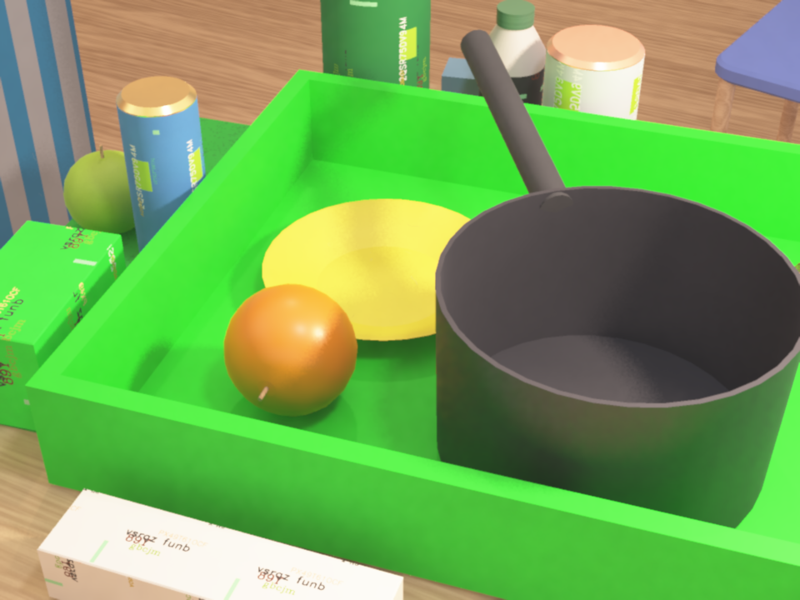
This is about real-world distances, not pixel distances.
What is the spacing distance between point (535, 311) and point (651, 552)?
0.229 meters

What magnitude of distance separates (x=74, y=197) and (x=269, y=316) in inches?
9.87

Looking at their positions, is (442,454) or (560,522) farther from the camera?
(442,454)

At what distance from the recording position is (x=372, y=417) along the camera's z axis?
74.8cm

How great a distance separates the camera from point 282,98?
0.926m

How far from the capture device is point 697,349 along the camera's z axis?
0.769 metres

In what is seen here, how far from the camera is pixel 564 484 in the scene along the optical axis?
62.1cm

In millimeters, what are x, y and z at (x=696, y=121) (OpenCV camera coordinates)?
(665, -401, 2736)

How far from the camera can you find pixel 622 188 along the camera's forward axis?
73.5cm

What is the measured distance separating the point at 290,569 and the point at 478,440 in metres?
0.119

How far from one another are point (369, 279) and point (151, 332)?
0.165 metres

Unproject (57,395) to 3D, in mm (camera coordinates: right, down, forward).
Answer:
(-185, 51, 658)

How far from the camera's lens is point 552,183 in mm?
738

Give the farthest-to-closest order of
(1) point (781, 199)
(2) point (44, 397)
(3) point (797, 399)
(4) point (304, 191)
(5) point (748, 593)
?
(4) point (304, 191)
(1) point (781, 199)
(3) point (797, 399)
(2) point (44, 397)
(5) point (748, 593)

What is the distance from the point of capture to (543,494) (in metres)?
0.597

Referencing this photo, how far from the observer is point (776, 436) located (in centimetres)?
65.8

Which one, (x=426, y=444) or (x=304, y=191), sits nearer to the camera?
(x=426, y=444)
